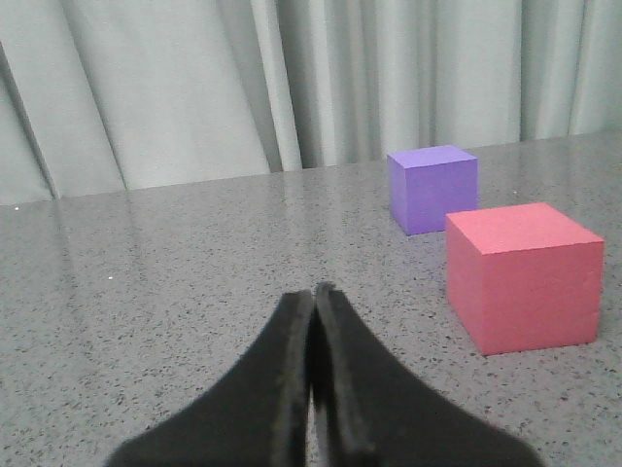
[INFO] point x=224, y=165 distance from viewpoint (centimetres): 65.4
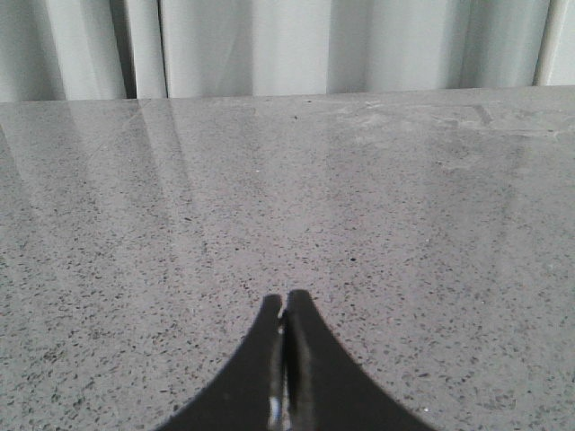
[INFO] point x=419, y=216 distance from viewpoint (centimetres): 31.7
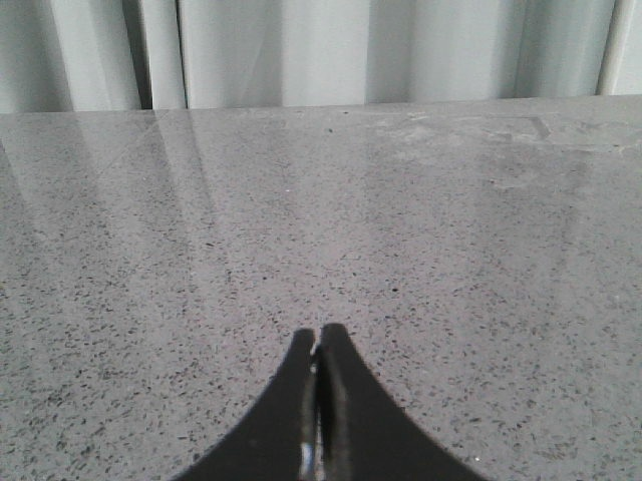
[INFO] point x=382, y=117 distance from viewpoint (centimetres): 57.9
